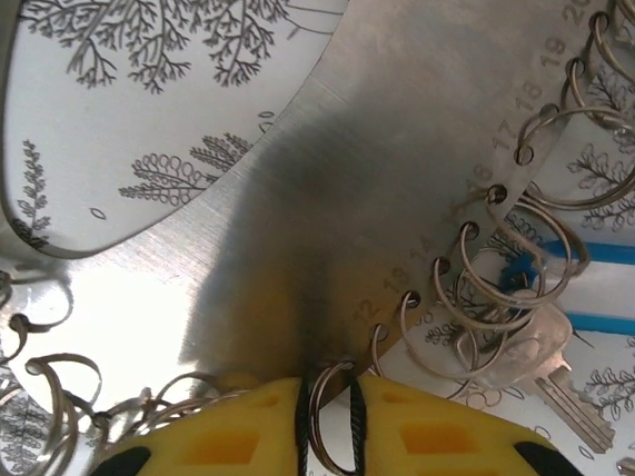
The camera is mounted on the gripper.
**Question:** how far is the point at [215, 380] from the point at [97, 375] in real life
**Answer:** 0.025 metres.

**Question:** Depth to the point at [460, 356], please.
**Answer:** 0.101 metres.

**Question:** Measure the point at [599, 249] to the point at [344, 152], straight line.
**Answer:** 0.063 metres.

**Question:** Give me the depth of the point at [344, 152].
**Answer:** 0.089 metres.

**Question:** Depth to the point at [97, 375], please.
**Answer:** 0.095 metres.

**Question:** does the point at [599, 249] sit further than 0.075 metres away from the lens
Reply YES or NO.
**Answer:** YES.

